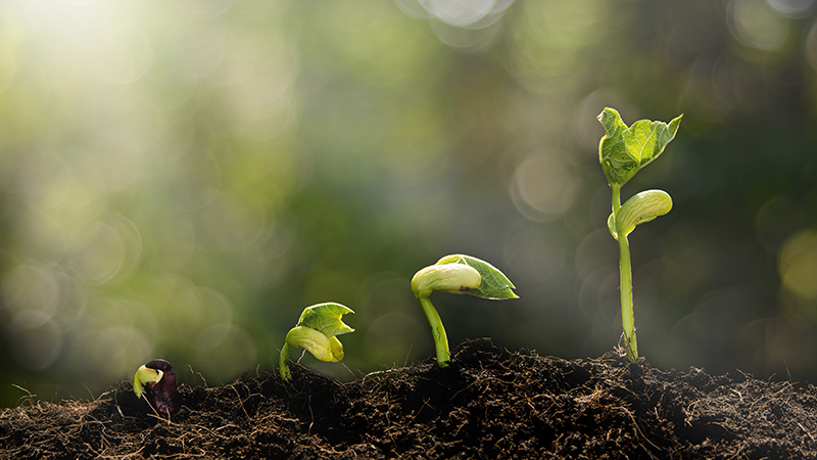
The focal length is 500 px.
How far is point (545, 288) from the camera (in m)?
0.20
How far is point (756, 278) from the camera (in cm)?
17.8
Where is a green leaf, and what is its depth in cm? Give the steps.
Location: (488, 278)
Endpoints: (446, 256), (518, 297)
Size in pixels = √((518 - 446)² + (297 - 256)²) = 83 px
Actual size ≈ 2.4 cm
Depth = focal length × actual size / size in pixels = 500 × 2.4 / 83 = 14.5 cm
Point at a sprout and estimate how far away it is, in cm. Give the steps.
Location: (639, 207)
Endpoints: (627, 358), (633, 123)
Size in pixels = √((633 - 627)² + (358 - 123)²) = 235 px
Actual size ≈ 6.5 cm
Depth = focal length × actual size / size in pixels = 500 × 6.5 / 235 = 13.8 cm
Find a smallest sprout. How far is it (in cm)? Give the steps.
Location: (317, 334)
Endpoints: (279, 371), (347, 307)
Size in pixels = √((347 - 279)² + (371 - 307)²) = 93 px
Actual size ≈ 2.8 cm
Depth = focal length × actual size / size in pixels = 500 × 2.8 / 93 = 15.1 cm
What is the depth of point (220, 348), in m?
0.20
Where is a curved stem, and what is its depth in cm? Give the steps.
Location: (436, 332)
Endpoints: (426, 297), (446, 366)
Size in pixels = √((446 - 426)² + (366 - 297)²) = 72 px
Actual size ≈ 2.1 cm
Depth = focal length × actual size / size in pixels = 500 × 2.1 / 72 = 14.6 cm
